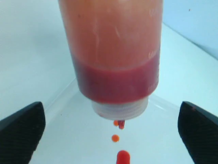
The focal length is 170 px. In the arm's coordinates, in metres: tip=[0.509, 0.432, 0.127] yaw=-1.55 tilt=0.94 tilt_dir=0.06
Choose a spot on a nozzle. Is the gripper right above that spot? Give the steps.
Nozzle: pixel (119, 124)
Where the gripper would land: (111, 154)
Error right in the picture: about 0.012 m
Error up in the picture: about 0.042 m
Picture right, in the arm's axes = (cos(yaw), sin(yaw)) = (cos(-1.55), sin(-1.55)) = (0.021, -1.000)
Picture up, in the arm's axes = (-sin(yaw), cos(yaw)) = (1.000, 0.021)
Move = error right * picture right + error up * picture up = 0.012 * (0.021, -1.000) + 0.042 * (1.000, 0.021) = (0.042, -0.011) m
Target = tip + move = (0.509, 0.432) + (0.042, -0.011) = (0.551, 0.421) m
Distance to move = sqrt(0.042^2 + (-0.011)^2) = 0.043 m
Lined up (within 0.02 m)? 0.043 >= 0.02, so no
